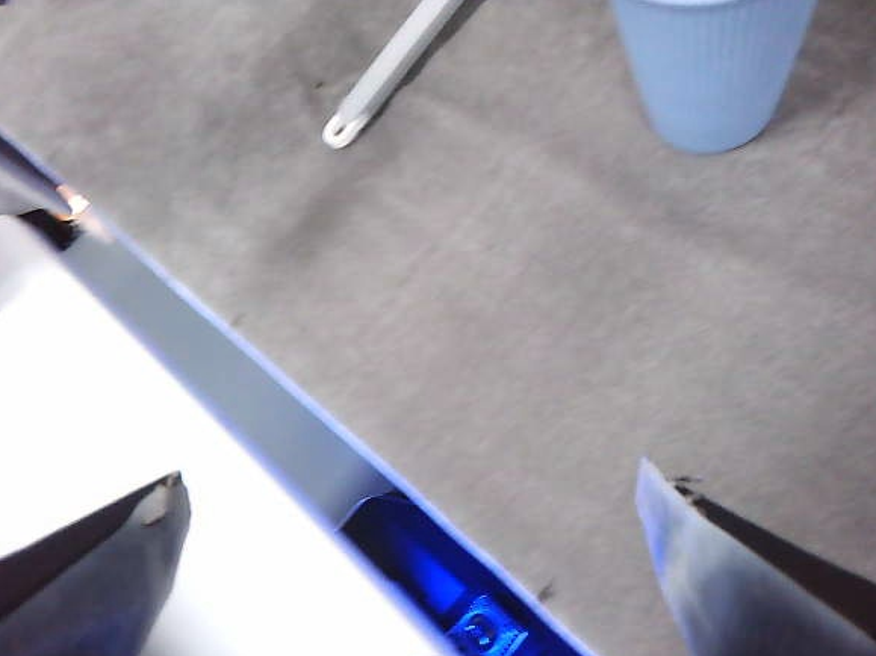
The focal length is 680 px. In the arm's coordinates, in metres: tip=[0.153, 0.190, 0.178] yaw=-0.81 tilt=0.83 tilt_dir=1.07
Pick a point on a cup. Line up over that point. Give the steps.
Cup: at (710, 65)
Where the gripper would land: (543, 577)
Gap right in the image ≈ 0.083 m
Gap up in the image ≈ 0.173 m
Image right, in the arm's axes = (cos(yaw), sin(yaw)) = (cos(-0.81), sin(-0.81)) = (0.689, -0.724)
Image up, in the arm's axes = (-sin(yaw), cos(yaw)) = (0.724, 0.689)
Move = gap right × image right + gap up × image up = 0.083 × (0.689, -0.724) + 0.173 × (0.724, 0.689) = (0.182, 0.059) m
New position = tip + move = (0.153, 0.190) + (0.182, 0.059) = (0.335, 0.249) m
Length of the move = √(0.182² + 0.059²) = 0.191 m
Lined up already (within 0.02 m)? 0.191 ≥ 0.02, so no
